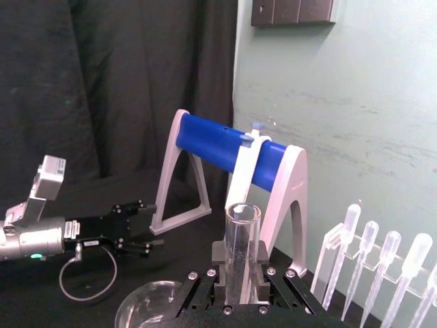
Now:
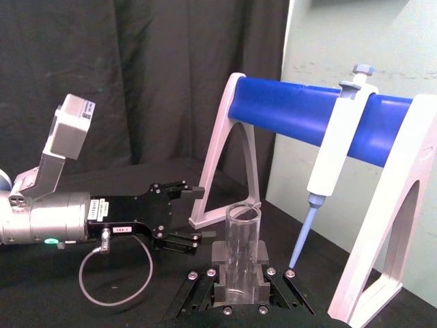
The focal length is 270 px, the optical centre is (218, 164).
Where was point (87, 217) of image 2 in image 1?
[63, 236]
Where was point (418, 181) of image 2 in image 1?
[296, 200]
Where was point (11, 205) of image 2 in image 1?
[5, 232]
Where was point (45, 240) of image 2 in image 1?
[31, 256]
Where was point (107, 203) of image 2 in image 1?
[78, 223]
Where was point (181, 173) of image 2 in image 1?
[145, 184]
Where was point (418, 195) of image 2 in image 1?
[300, 209]
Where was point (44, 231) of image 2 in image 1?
[31, 249]
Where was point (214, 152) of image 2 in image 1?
[167, 172]
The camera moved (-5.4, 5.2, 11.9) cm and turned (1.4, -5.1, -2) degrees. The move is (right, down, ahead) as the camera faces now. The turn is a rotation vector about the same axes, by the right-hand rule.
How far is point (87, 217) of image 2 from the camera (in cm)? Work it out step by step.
In image 1: (63, 236)
Lens distortion: small
Without the rotation = (63, 236) rotated by (-1.4, 5.1, 2) degrees = (90, 235)
Parallax in y = 235 - 217 = 18 px
Pixels from centre = 235 - 164 = 71 px
Depth = (focal length * move down - pixels from centre * move ahead) / parallax = (270 * 5.2 - 71 * 11.9) / 18 = (1404 - 844.9) / 18 = 559.1 / 18 = 31.1 cm
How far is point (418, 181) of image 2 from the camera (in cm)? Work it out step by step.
In image 1: (296, 200)
Lens distortion: small
Without the rotation = (296, 200) rotated by (-1.4, 5.1, 2) degrees = (322, 211)
Parallax in x = 322 - 418 = -96 px
Pixels from centre = 322 - 218 = 104 px
Depth = (focal length * move right - pixels from centre * move ahead) / parallax = (270 * (-5.4) - 104 * 11.9) / (-96) = (-1458 - 1237.6) / (-96) = -2695.6 / (-96) = 28.1 cm
